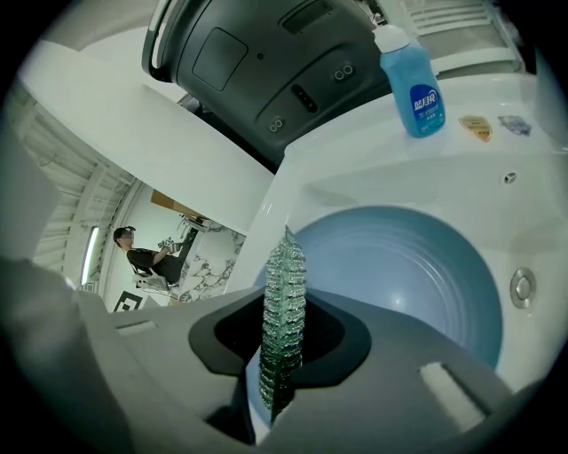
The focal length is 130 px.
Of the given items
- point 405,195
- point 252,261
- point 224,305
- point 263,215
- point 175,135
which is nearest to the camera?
point 224,305

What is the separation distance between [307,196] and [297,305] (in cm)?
17.4

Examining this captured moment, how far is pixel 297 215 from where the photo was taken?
0.691ft

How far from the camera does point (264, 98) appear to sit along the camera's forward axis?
0.933ft

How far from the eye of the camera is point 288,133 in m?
0.365

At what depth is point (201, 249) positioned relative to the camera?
1.923ft

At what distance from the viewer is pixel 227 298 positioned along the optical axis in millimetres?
76

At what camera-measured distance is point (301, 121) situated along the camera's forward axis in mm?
326

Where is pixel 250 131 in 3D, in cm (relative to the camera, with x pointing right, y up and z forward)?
(-11.6, 30.4, 39.3)

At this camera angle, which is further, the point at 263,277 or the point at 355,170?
the point at 263,277

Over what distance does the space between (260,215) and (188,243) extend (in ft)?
4.437

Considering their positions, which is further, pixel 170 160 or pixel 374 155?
pixel 170 160

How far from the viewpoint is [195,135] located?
12.39 inches

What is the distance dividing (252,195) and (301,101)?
316mm

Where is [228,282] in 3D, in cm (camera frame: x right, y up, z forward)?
(-9.7, -10.4, 20.8)

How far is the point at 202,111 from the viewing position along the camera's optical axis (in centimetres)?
48.7

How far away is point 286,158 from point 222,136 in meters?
0.263
